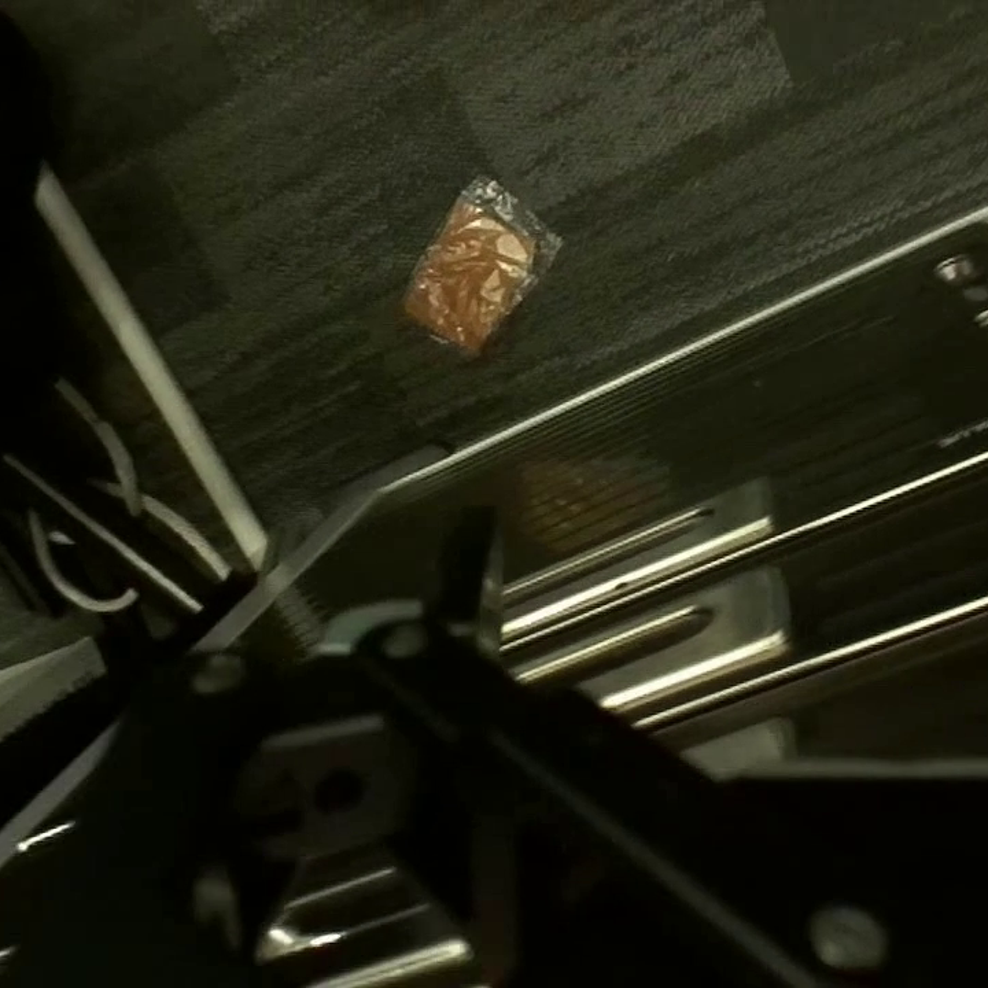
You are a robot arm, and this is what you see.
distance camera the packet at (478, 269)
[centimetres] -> That's 118.1 centimetres.
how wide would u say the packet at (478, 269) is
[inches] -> I'd put it at 5.0 inches.
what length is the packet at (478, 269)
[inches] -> 7.3 inches or so.
